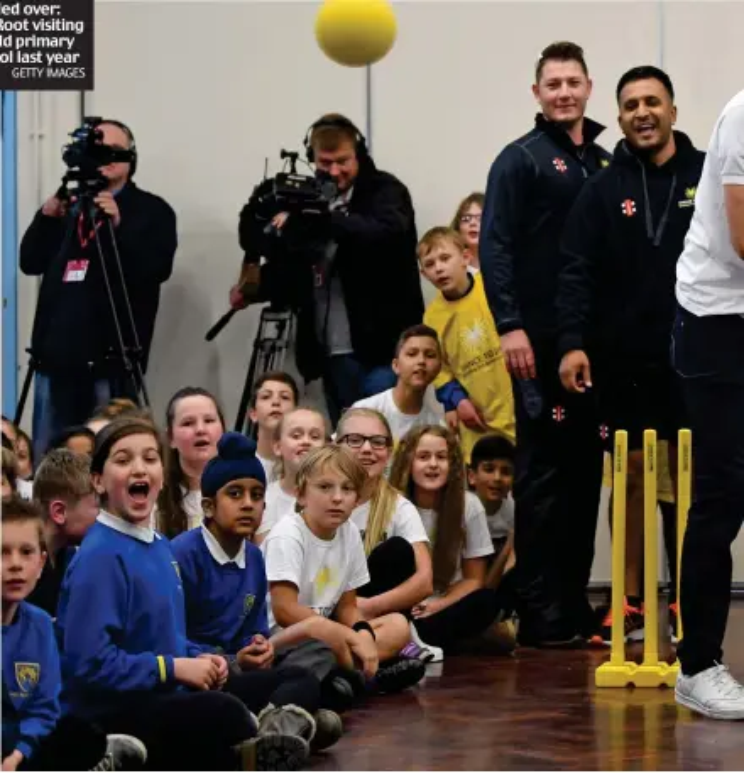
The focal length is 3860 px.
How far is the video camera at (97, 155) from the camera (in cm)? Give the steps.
Edge pixels: (88, 117), (88, 199)
Actual size ≈ 29.5 cm
Apparent size = 199 - 117 = 82 px
Depth = focal length * actual size / apparent size = 3860 * 29.5 / 82 = 1388.7 cm
